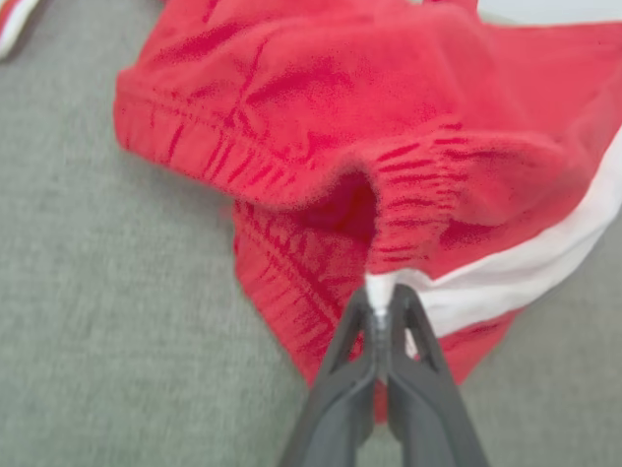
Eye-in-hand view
Work out which of the waistband @ x=187, y=143 and the cloth @ x=603, y=64 is closer to the camera.
Answer: The waistband.
What's the spatial distance between the cloth @ x=603, y=64 and the waistband @ x=187, y=143? A rough figure will do. Spell it out.
Answer: Twenty-five centimetres.
Camera-to-surface at x=269, y=3 range? A rough figure will do. Spell it out.
Answer: Seventeen centimetres.
what is distance of the surface at x=238, y=174 to the camera
A rough figure will do. Spell it out.
Answer: Fifteen centimetres.
